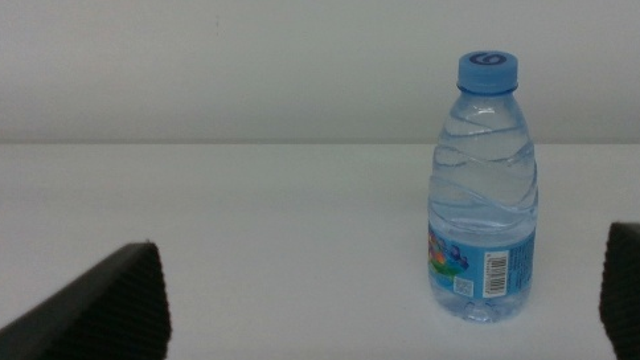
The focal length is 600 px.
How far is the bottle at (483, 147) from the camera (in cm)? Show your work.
Actual size: about 16.6 cm
Endpoints: (483, 52), (483, 322)
Size in the image = 322 - 52 = 270 px
Distance from the camera = focal length * actual size / size in the image = 600 * 16.6 / 270 = 36.9 cm
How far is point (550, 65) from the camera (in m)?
0.628
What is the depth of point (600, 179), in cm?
53.8
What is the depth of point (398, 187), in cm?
54.0
